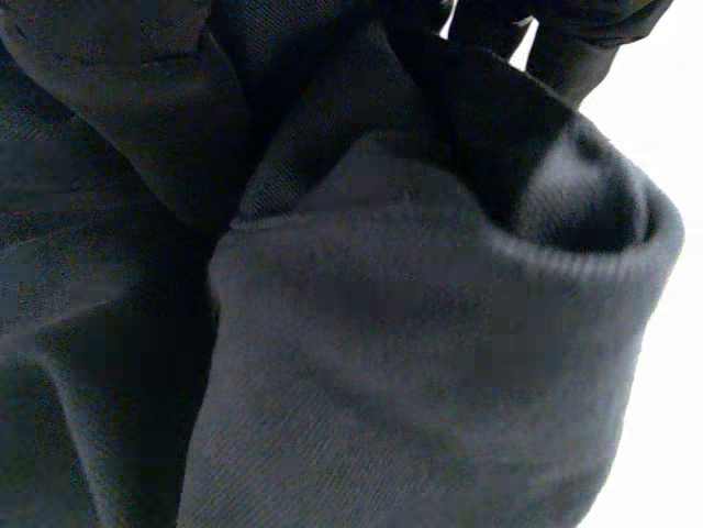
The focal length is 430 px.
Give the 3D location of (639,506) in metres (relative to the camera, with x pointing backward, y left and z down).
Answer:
(-0.502, -0.342, 0.288)

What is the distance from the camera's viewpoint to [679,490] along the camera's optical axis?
0.514 meters

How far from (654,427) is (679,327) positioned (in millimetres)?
150

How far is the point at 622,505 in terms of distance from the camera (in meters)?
0.499

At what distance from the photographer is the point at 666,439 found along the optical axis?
21.05 inches

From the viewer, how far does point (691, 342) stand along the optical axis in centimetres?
58.9

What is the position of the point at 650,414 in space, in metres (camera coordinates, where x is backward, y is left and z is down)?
(-0.544, -0.385, 0.195)

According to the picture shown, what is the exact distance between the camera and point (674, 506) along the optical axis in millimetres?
507

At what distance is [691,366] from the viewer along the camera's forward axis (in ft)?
1.889

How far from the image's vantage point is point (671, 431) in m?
0.539

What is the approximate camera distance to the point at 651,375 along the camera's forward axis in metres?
0.564

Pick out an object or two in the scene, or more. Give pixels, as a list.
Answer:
- garment (331, 364)
- ribbed cuff (571, 235)
